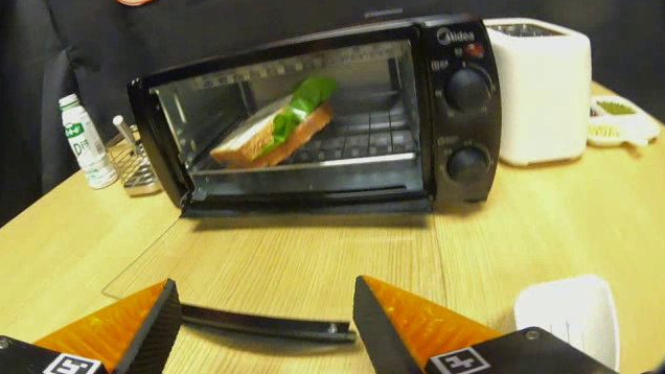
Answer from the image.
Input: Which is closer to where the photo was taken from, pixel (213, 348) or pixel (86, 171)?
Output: Pixel (213, 348)
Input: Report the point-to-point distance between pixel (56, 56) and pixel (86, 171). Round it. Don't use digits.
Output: Sixty-two centimetres
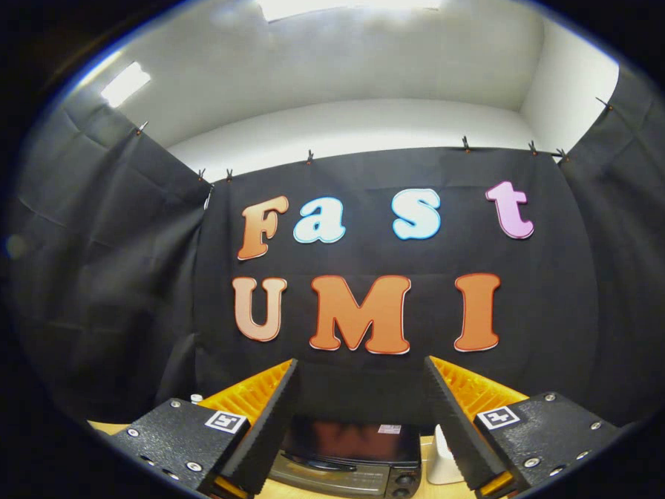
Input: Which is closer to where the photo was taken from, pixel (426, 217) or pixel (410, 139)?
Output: Pixel (426, 217)
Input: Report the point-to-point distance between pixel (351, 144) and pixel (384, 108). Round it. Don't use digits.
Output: Sixty-nine centimetres
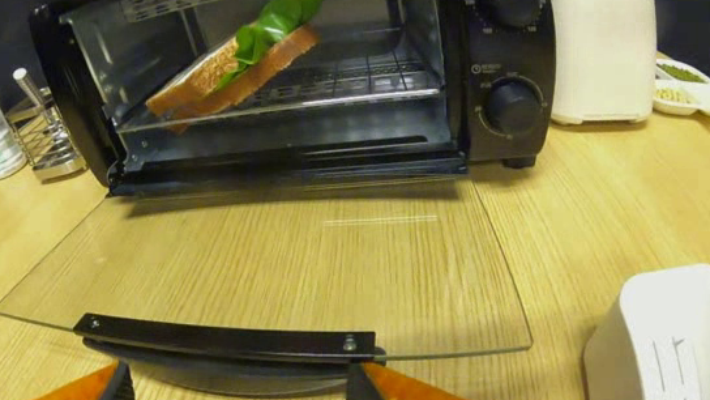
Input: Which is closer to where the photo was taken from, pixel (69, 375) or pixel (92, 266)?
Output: Pixel (69, 375)
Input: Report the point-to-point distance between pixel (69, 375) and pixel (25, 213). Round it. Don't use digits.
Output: Twenty-five centimetres
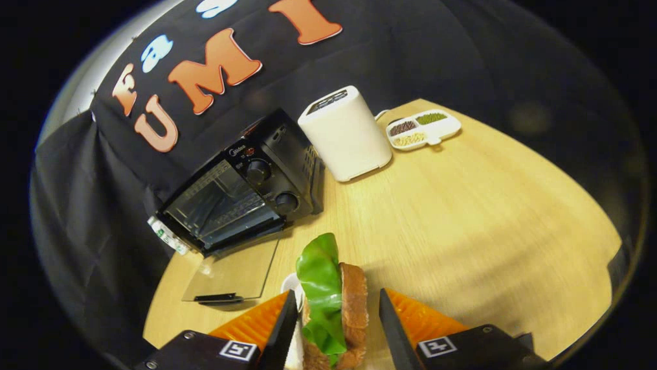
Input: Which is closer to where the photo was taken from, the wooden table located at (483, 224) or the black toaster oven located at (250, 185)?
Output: The wooden table
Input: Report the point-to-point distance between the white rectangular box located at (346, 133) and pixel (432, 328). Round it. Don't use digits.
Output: Thirty-one centimetres
